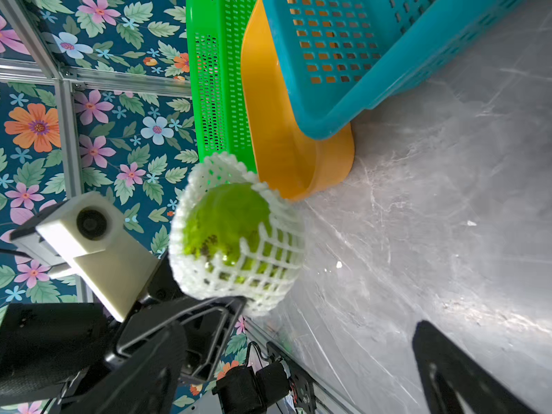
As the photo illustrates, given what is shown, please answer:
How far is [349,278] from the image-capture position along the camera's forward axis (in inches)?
12.05

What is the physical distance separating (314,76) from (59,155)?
0.77m

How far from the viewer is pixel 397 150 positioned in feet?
0.72

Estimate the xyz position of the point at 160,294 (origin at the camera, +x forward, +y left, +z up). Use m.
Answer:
(0.182, 0.086, -0.061)

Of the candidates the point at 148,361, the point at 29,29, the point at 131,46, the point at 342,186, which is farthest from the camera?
the point at 131,46

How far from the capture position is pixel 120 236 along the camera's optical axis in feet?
0.59

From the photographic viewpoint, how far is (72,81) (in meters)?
0.67

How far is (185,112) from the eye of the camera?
2.660 feet

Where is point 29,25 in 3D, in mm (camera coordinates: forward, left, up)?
(521, 517, 358)

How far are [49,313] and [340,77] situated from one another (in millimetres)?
292

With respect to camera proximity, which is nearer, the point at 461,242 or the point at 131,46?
the point at 461,242

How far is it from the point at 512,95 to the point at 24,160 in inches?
36.57

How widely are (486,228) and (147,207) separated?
31.49 inches

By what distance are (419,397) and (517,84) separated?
278 mm

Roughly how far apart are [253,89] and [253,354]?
27.26 inches

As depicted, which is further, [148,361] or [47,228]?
[47,228]

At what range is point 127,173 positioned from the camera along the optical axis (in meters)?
0.73

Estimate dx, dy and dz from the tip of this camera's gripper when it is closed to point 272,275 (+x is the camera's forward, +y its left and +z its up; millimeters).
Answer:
(21, 9, 17)

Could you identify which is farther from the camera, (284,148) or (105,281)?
(284,148)

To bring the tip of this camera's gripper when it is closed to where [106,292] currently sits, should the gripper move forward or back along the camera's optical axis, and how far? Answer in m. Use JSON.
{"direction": "forward", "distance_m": 0.066}

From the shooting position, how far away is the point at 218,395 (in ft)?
1.52

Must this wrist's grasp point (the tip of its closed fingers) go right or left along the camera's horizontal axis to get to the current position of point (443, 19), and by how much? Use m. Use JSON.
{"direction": "right", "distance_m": 0.059}

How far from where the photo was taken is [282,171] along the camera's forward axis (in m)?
0.37

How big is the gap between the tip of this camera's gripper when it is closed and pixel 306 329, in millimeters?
375

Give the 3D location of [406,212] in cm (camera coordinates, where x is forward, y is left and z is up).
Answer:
(22.0, -12.9, -0.5)

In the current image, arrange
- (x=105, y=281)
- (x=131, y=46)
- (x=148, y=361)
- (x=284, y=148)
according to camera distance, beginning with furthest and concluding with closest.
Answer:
(x=131, y=46), (x=284, y=148), (x=105, y=281), (x=148, y=361)

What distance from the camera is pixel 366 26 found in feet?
0.68
